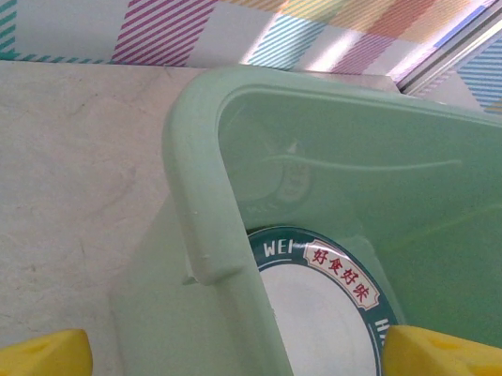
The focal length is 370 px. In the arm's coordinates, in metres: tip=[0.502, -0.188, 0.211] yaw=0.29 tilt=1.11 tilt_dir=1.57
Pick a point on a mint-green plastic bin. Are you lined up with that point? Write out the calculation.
Mint-green plastic bin: pixel (429, 184)
Where the gripper would land, going straight down: (236, 347)
Gap right in the image ≈ 0.230 m
Gap up in the image ≈ 0.172 m
Image right, in the arm's axes = (cos(yaw), sin(yaw)) = (cos(0.29), sin(0.29)) = (0.958, 0.286)
Image up, in the arm's axes = (-sin(yaw), cos(yaw)) = (-0.286, 0.958)
Move = gap right × image right + gap up × image up = 0.230 × (0.958, 0.286) + 0.172 × (-0.286, 0.958) = (0.171, 0.231) m
New position = tip + move = (0.502, -0.188) + (0.171, 0.231) = (0.673, 0.043) m
Distance to move = √(0.171² + 0.231²) = 0.287 m
Lined up (within 0.02 m)? 0.287 ≥ 0.02, so no
